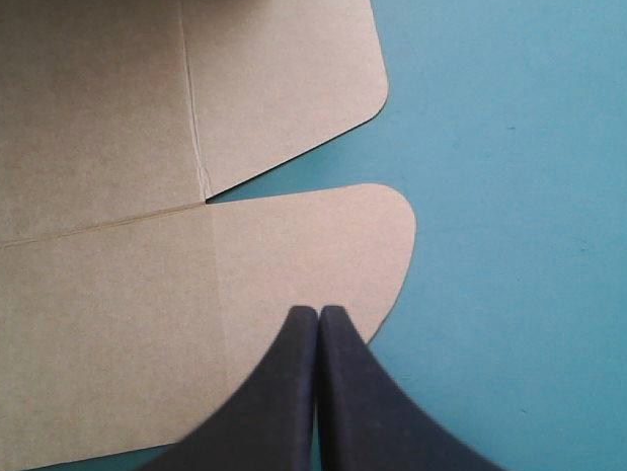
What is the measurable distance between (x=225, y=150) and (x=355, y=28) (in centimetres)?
9.5

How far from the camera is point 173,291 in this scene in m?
0.226

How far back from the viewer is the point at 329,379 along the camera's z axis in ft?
0.294

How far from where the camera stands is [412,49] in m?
0.256

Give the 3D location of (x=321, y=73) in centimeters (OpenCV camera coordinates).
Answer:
(0.4, -8.3, 25.2)

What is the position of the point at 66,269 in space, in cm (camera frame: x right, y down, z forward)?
(-11.3, 1.6, 23.1)

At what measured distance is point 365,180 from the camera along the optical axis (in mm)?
237

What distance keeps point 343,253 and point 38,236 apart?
142mm

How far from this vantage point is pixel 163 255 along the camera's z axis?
0.757 feet

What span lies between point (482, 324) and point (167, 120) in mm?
177

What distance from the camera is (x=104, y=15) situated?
10.52 inches

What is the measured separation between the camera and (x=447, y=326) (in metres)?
0.218

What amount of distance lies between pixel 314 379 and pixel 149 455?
0.462ft

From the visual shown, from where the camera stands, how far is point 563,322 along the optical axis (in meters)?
0.216

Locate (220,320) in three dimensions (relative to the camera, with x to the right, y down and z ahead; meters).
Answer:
(-0.041, 0.037, 0.222)

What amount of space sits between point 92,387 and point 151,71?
6.08 inches

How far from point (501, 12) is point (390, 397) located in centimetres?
24.4

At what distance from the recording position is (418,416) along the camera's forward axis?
7.7 cm
